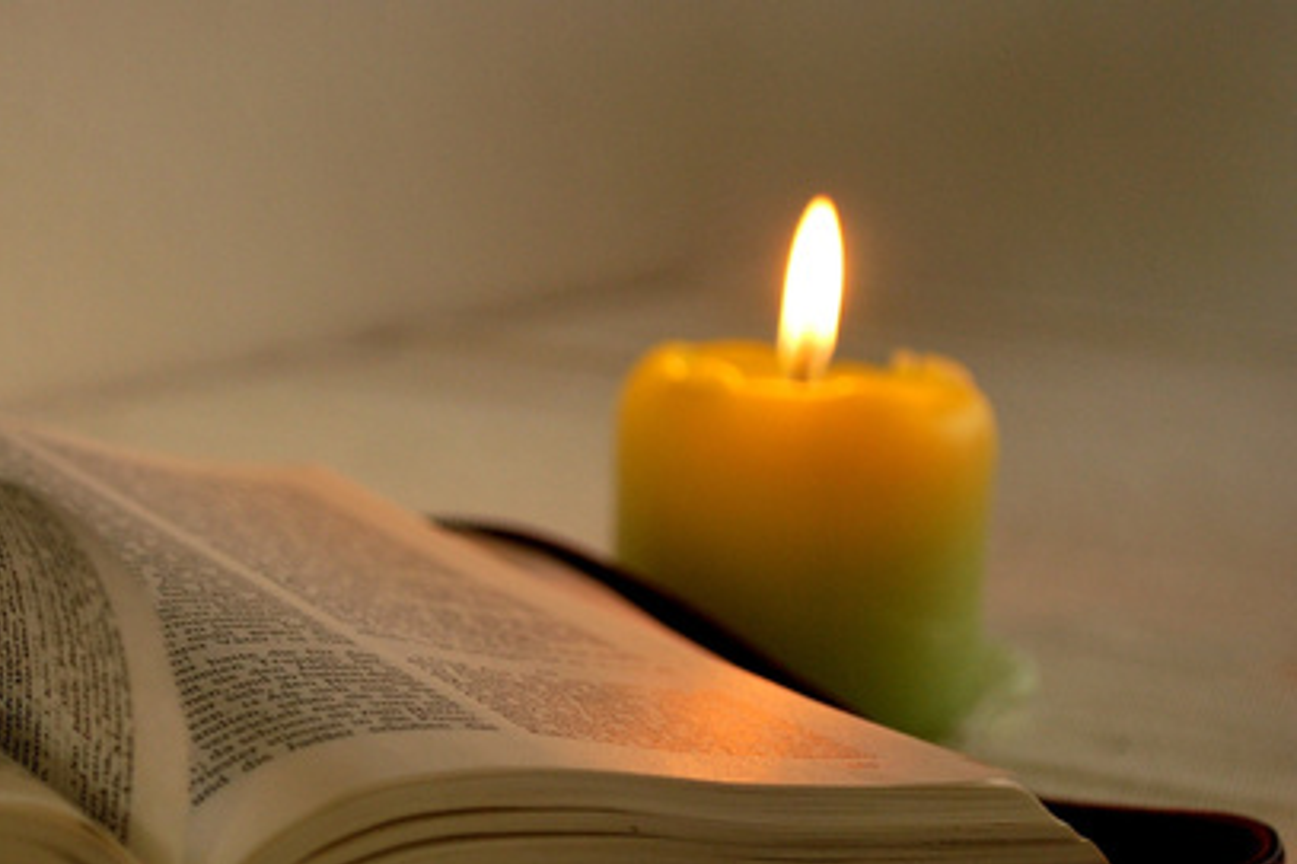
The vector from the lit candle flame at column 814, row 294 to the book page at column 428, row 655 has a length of 5.7 in.
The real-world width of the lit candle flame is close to 0.4 in.
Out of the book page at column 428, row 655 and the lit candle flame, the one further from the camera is the lit candle flame.
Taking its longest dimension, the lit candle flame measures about 1.2 in.
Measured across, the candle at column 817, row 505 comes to 2.4 in.
